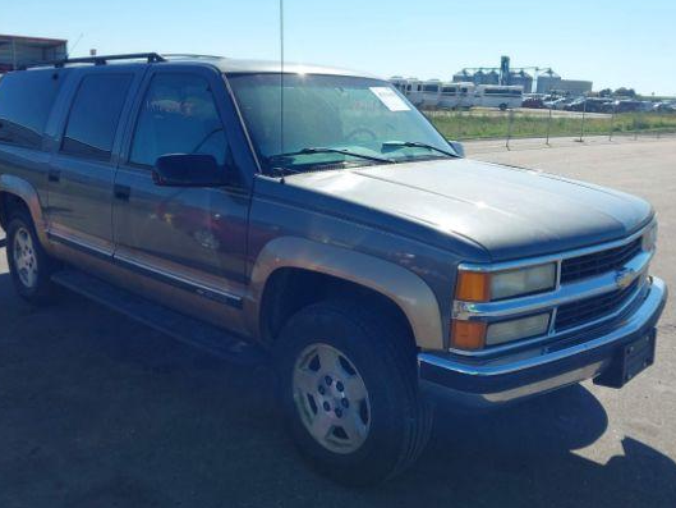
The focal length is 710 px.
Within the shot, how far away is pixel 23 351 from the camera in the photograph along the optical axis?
16.0 ft

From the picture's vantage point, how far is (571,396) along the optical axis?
4317 mm

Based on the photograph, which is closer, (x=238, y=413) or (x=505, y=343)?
(x=505, y=343)

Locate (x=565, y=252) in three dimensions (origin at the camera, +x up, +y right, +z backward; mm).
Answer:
(6, 973, -3009)

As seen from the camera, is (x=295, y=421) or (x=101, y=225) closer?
(x=295, y=421)

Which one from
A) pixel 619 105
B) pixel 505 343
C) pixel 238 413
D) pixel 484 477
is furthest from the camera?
pixel 619 105

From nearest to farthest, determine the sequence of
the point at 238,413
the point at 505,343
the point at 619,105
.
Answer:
1. the point at 505,343
2. the point at 238,413
3. the point at 619,105

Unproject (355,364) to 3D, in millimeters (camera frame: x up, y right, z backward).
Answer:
(-476, 78, -3090)

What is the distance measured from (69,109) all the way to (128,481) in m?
2.88

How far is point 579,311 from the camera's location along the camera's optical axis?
317 centimetres

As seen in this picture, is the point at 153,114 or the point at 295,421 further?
the point at 153,114

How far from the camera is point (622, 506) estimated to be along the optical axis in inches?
126

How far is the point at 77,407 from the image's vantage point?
4071 mm

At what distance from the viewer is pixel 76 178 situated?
4845mm

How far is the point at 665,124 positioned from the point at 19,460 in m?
45.9

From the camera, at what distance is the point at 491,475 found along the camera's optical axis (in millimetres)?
3444

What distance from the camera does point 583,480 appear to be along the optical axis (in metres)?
3.40

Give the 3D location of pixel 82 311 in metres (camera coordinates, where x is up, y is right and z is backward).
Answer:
(-0.46, -2.05, -5.74)

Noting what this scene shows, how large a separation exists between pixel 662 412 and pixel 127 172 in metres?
3.49

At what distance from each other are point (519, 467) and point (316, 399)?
107 cm

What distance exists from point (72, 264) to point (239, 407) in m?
1.96

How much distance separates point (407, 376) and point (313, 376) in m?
0.58

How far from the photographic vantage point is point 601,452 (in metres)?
3.66
